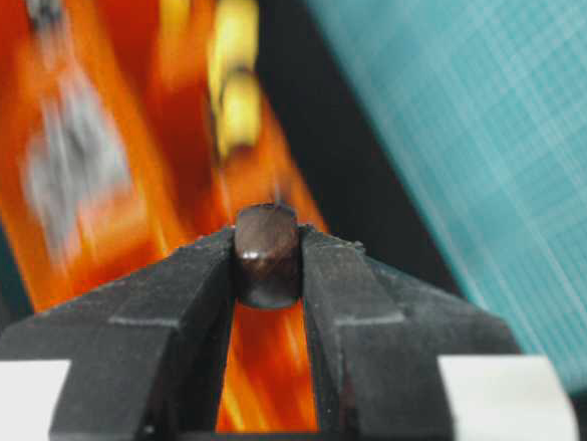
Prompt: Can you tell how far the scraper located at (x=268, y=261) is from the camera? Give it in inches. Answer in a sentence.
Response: The depth of the scraper located at (x=268, y=261) is 5.5 in.

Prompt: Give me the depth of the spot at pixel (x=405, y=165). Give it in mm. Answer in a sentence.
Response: The distance between the lens and the spot at pixel (x=405, y=165) is 583 mm.

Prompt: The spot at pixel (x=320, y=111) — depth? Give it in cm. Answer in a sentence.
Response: Seen from the camera, the spot at pixel (x=320, y=111) lies at a depth of 65.8 cm.

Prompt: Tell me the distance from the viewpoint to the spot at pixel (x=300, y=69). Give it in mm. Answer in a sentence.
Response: In camera coordinates, the spot at pixel (x=300, y=69) has a depth of 667 mm.

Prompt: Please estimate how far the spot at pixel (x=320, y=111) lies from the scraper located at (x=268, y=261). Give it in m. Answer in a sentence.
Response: In the real scene, the spot at pixel (x=320, y=111) and the scraper located at (x=268, y=261) are separated by 0.532 m, point to point.

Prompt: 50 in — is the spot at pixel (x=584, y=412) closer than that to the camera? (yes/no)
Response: Yes

